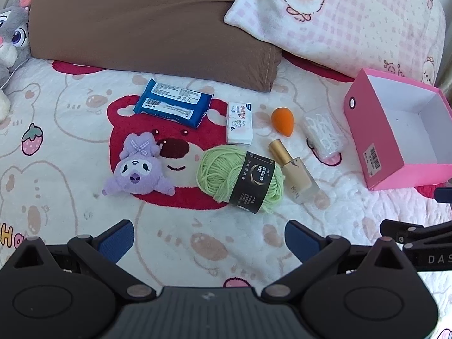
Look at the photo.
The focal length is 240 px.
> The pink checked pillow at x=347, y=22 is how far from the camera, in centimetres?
Approximately 37 centimetres.
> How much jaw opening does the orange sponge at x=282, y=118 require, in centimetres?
Approximately 4 centimetres.
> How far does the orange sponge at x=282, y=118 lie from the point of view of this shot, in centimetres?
Approximately 39 centimetres.
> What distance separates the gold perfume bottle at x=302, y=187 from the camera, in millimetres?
Approximately 345 millimetres.
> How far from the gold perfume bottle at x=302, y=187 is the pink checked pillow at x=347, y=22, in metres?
Approximately 0.37 metres.
